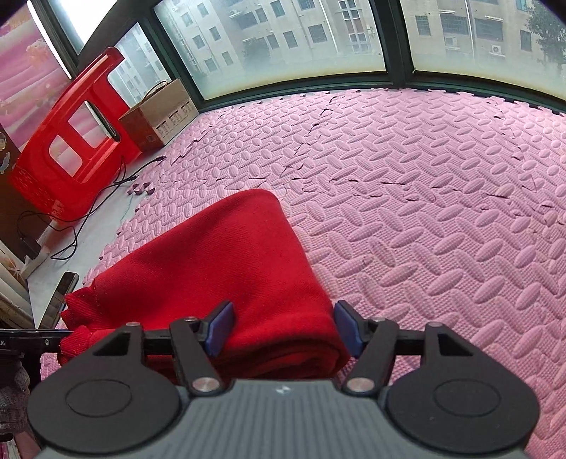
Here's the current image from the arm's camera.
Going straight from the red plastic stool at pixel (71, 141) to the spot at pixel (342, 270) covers 111.5 centimeters.
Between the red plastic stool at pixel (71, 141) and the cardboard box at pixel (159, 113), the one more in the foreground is the cardboard box.
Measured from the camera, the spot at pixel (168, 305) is 17.3 centimeters away.
